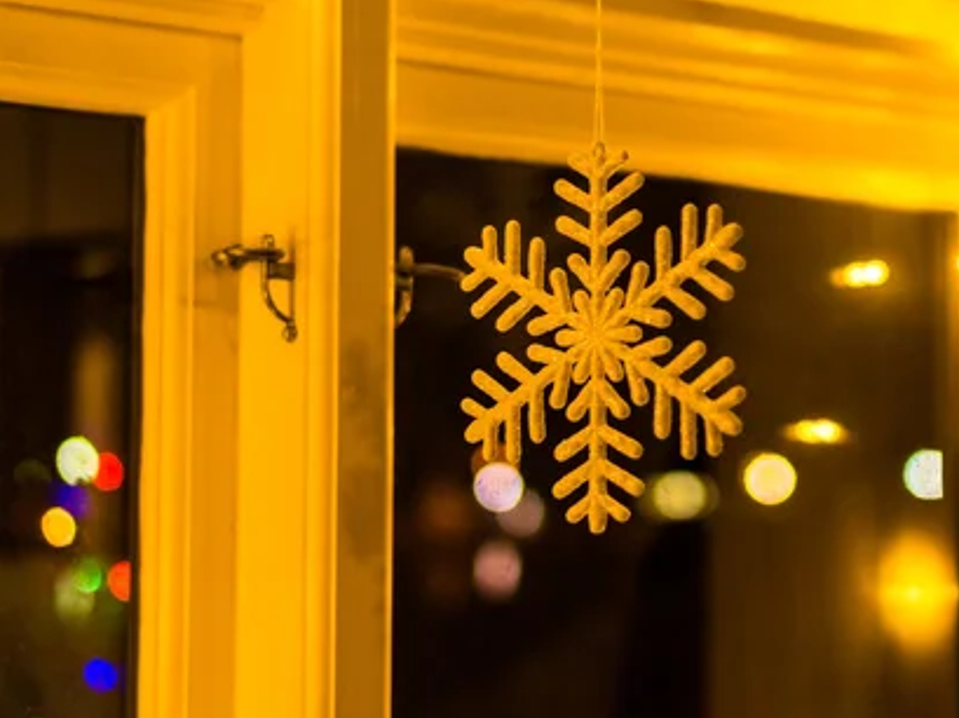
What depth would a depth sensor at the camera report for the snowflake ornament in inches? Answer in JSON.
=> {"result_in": 32.0}
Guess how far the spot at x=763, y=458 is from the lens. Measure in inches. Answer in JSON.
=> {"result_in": 38.0}
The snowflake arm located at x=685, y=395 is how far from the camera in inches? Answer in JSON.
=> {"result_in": 32.1}
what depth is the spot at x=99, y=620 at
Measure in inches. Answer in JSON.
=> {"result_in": 33.3}
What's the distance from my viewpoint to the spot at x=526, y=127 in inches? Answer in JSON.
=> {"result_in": 35.6}
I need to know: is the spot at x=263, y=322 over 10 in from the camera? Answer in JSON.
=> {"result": true}
